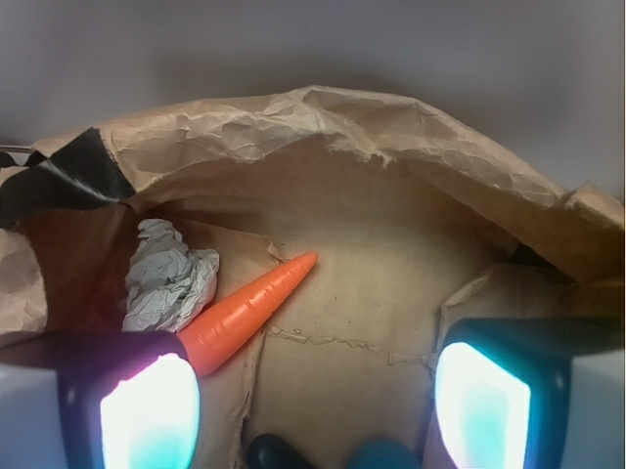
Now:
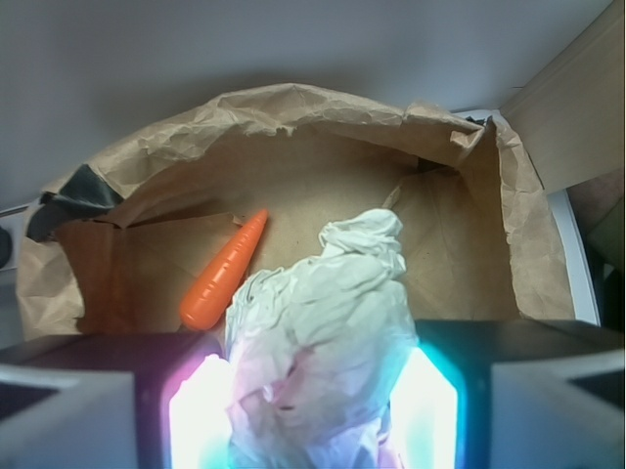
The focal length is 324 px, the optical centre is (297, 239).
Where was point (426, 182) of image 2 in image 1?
[519, 277]
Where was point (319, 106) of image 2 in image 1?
[441, 143]
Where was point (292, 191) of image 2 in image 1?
[350, 233]
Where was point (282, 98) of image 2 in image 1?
[394, 117]
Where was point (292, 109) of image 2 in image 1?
[401, 135]
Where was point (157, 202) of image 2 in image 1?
[190, 196]
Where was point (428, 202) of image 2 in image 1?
[514, 303]
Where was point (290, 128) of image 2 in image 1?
[388, 158]
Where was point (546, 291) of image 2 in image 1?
out of view
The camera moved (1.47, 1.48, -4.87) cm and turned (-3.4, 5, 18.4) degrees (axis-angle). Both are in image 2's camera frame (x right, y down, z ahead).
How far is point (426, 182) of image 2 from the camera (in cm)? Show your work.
In image 1: (519, 277)
Lens distortion: too large to triangulate
Estimated depth ≈ 24.0 cm
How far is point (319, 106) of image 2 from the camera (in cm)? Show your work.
In image 1: (441, 143)
Lens distortion: small
With the camera's turn undone = (441, 143) rotated by (3.4, -5, -18.4) degrees = (372, 89)
Disparity in x = 372 - 319 = 53 px
Pixels from centre = 372 - 297 = 75 px
Depth = (focal length * move right - pixels from centre * move ahead) / disparity = (324 * 1.47 - 75 * (-4.87)) / 53 = (476.28 - (-365.25)) / 53 = 841.53 / 53 = 15.9 cm
